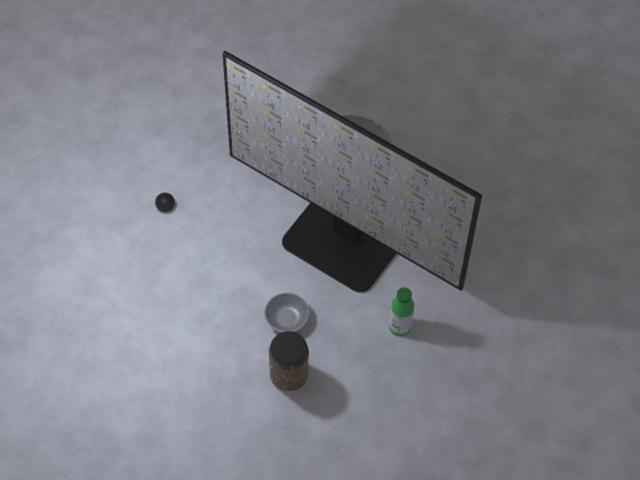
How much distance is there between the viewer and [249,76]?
9.252 ft

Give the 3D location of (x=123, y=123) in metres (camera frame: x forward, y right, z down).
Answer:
(3.270, -0.438, -0.260)

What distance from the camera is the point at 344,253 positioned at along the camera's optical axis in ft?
10.16

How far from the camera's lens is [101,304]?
3039mm

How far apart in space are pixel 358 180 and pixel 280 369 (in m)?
0.40

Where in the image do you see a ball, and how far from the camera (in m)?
(165, 202), 3.120 m

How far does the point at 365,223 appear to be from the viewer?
117.61 inches

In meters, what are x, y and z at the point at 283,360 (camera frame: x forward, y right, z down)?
(2.841, -0.071, 0.233)

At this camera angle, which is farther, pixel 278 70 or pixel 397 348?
pixel 278 70

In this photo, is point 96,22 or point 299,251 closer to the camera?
point 299,251

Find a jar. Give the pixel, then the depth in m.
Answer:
(288, 361), 2.840 m

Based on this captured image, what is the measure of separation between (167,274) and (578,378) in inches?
34.43

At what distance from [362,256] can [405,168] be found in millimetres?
404

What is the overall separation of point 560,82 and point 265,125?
78.7 cm

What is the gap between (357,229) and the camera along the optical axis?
9.936ft

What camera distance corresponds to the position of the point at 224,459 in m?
2.87

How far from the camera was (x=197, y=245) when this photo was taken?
311.3 cm

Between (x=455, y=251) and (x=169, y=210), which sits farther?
(x=169, y=210)

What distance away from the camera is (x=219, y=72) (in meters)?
3.35
